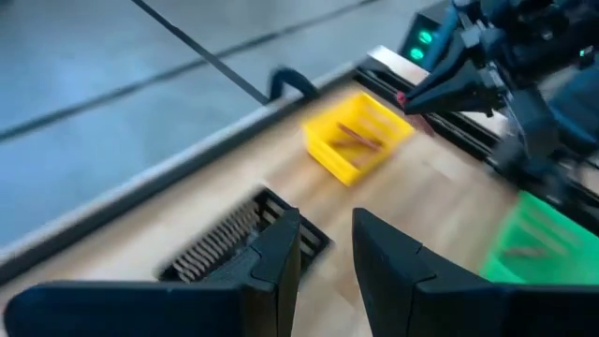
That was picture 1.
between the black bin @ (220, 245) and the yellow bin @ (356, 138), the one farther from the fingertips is the yellow bin.
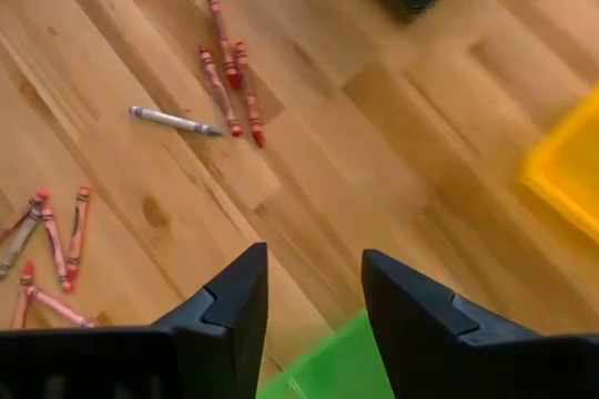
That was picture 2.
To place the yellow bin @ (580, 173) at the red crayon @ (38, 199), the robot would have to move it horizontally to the left in the image.
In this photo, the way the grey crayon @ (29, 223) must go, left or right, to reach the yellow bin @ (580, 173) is right.
